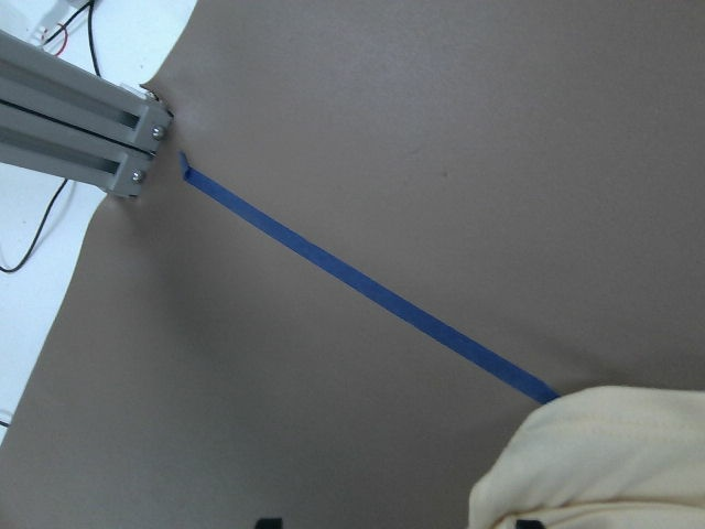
[INFO] farther from viewpoint pixel (180,55) vs pixel (45,240): Pixel (45,240)
[INFO] distance camera to pixel (169,408): 0.338 m
[INFO] closer one (pixel (175,374), pixel (624,209)): Pixel (624,209)
[INFO] pixel (238,365) depth value: 0.319 m
[INFO] pixel (459,337) depth estimate: 0.265 m
[INFO] Distance (pixel (175,374), pixel (238,365)): 0.050 m
